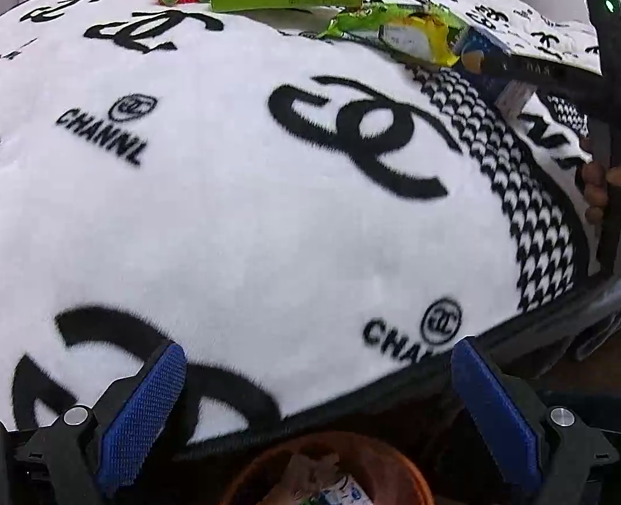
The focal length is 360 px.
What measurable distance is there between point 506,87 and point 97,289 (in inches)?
13.50

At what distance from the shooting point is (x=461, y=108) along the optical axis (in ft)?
0.817

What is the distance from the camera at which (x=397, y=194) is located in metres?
0.175

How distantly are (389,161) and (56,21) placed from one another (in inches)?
14.01

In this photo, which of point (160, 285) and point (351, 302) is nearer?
point (160, 285)

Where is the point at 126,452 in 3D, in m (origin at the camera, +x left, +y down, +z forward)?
(0.045, 0.049, 0.068)

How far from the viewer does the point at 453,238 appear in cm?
17.8

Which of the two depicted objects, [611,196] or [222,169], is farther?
[611,196]

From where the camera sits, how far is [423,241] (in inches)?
6.78

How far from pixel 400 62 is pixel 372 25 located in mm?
43

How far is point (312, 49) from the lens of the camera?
0.246 meters

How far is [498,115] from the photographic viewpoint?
0.270 m

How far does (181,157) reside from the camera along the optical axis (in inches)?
5.86

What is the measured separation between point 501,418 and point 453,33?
0.287m

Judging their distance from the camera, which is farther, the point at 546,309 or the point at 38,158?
the point at 546,309

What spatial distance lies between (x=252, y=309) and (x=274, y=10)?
0.309m

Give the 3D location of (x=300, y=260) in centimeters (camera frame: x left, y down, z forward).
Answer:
(0.4, 0.3, 15.0)

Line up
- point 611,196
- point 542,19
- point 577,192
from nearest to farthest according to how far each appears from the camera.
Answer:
point 611,196 < point 577,192 < point 542,19

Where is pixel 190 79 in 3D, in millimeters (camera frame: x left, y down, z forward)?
(71, -101, 183)

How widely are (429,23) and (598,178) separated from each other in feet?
0.585

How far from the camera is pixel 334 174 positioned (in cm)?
16.8

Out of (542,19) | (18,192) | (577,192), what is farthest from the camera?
(542,19)

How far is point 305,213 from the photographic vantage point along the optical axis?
0.513 ft
